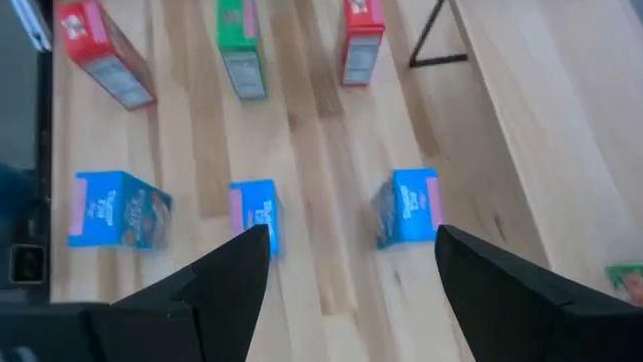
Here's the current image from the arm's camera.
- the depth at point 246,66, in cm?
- 40.3 cm
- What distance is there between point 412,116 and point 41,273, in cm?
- 51.7 cm
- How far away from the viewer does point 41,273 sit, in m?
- 0.387 m
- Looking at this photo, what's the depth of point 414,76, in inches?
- 19.7 in
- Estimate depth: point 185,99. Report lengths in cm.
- 47.5 cm
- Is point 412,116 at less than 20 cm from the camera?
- no
